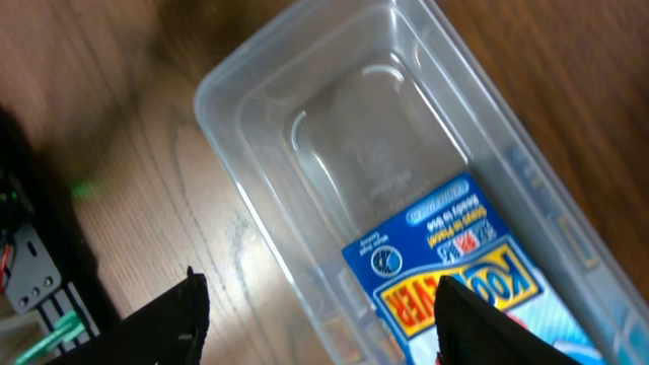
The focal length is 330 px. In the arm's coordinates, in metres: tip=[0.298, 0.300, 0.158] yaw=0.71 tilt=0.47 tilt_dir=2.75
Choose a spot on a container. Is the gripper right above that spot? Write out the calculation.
Container: at (352, 110)
Spot straight below the gripper: (370, 224)
Offset right in the image ≈ -0.015 m
Offset up in the image ≈ 0.090 m
Image right, in the arm's axes = (cos(yaw), sin(yaw)) = (cos(0.71), sin(0.71)) = (0.758, 0.652)
Image up, in the arm's axes = (-sin(yaw), cos(yaw)) = (-0.652, 0.758)
Move = offset right × image right + offset up × image up = -0.015 × (0.758, 0.652) + 0.090 × (-0.652, 0.758) = (-0.070, 0.058) m
Target = tip + move = (0.298, 0.300) + (-0.070, 0.058) = (0.228, 0.358) m
Distance to move = √((-0.070)² + 0.058²) = 0.091 m
Lined up (within 0.02 m)? 0.091 ≥ 0.02, so no
